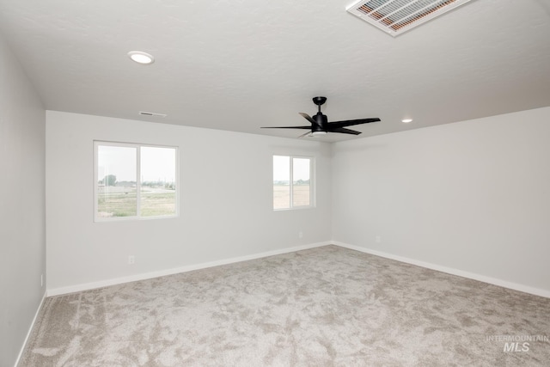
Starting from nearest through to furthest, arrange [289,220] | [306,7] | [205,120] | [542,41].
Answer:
1. [306,7]
2. [542,41]
3. [205,120]
4. [289,220]

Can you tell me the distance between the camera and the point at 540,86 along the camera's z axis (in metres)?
2.81

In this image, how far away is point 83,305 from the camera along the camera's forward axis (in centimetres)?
331

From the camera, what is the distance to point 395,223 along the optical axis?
17.5ft

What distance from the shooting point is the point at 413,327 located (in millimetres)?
2805

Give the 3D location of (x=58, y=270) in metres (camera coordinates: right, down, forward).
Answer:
(-2.91, 1.16, 3.70)

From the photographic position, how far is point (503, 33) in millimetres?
1830

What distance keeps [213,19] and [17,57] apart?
1655mm

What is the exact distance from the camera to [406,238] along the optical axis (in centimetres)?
514

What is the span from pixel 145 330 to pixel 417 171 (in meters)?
4.77

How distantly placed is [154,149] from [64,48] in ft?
8.34

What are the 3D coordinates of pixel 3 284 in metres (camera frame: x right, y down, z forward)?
(-1.83, 0.68, 1.86)

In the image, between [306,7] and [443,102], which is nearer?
[306,7]

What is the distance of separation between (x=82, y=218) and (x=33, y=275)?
1.14 m

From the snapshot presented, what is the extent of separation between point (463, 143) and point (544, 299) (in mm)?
2313

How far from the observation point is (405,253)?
5176 mm

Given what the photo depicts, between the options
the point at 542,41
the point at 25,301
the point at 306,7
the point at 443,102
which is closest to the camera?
the point at 306,7

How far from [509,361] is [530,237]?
7.44ft

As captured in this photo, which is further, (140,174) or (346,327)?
(140,174)

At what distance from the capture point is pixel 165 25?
67.9 inches

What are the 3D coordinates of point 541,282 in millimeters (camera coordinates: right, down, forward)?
(3511, 1300, 3627)

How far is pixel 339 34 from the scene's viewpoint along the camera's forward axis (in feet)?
6.03
